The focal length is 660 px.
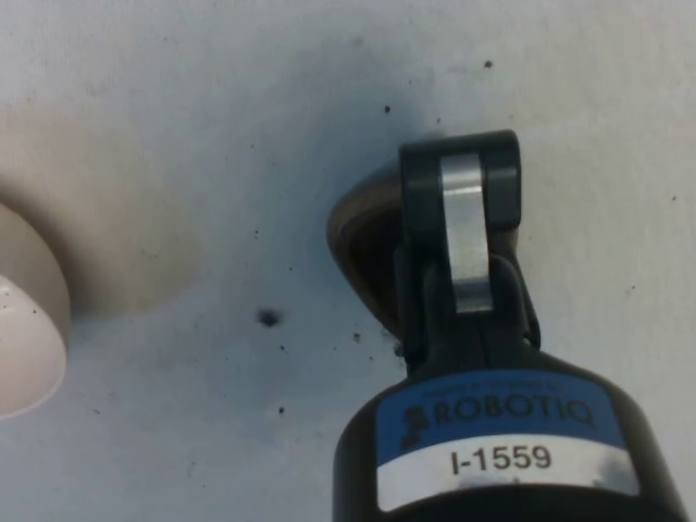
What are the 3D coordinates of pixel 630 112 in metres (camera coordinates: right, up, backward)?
(0.105, 0.060, -0.251)

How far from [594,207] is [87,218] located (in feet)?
0.713

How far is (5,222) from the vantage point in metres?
0.253

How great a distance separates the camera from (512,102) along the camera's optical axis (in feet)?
0.814

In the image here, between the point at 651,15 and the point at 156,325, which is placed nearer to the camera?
the point at 651,15

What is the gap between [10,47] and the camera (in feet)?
0.760

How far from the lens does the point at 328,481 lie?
1.492 ft

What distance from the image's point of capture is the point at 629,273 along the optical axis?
1.026ft

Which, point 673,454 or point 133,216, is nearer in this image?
point 133,216

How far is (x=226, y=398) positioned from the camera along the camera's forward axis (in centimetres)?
38.4

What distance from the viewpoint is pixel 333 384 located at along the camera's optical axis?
14.78 inches

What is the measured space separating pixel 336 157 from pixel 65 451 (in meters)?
0.286

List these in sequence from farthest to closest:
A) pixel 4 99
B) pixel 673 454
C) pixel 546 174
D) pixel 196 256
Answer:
pixel 673 454
pixel 196 256
pixel 546 174
pixel 4 99

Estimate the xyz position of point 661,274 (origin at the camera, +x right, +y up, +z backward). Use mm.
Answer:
(146, -1, -314)

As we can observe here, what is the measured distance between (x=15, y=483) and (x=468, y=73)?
40.6cm

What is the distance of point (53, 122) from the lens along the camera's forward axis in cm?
25.3

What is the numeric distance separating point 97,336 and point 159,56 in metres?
0.167
